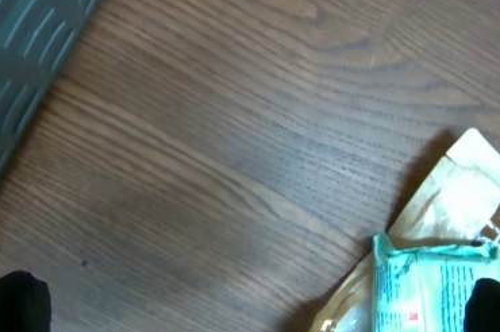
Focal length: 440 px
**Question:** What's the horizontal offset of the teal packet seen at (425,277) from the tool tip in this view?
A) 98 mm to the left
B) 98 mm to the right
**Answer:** B

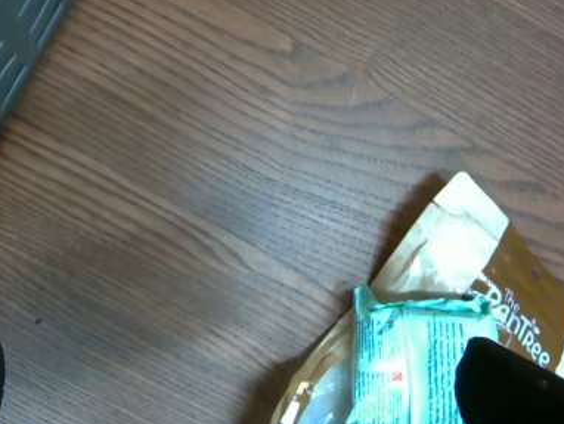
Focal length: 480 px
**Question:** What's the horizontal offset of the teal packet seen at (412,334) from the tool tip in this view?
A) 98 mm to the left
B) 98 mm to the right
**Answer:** B

